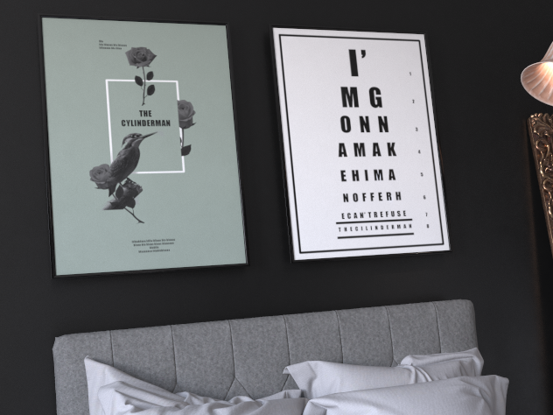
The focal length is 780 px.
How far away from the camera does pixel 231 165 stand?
3.34 meters

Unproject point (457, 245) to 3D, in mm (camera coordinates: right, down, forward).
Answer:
(856, 180, 3625)

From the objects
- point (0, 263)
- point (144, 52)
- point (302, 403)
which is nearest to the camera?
point (302, 403)

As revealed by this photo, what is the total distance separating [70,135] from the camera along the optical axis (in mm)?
3182

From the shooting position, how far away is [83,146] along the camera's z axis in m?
3.19

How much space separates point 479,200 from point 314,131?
90cm

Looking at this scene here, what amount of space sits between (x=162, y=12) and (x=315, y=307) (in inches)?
56.8

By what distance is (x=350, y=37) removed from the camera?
3614 mm

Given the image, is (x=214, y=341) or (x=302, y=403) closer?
(x=302, y=403)

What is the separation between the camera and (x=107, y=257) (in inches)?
123

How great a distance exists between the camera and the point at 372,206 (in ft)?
11.4

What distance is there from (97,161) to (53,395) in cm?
93

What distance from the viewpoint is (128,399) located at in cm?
270

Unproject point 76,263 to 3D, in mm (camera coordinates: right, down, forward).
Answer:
(-781, 219, 3094)

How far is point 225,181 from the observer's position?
3319 mm

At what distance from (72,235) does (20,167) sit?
13.4 inches

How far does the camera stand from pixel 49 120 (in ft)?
10.4

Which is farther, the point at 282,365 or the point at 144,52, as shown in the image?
the point at 144,52

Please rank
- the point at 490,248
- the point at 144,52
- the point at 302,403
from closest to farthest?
the point at 302,403, the point at 144,52, the point at 490,248

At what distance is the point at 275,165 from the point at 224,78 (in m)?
0.43

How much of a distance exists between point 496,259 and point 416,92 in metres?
0.89

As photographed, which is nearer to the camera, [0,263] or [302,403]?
[302,403]

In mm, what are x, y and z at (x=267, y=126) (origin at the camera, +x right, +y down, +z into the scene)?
(-39, -359, 3473)
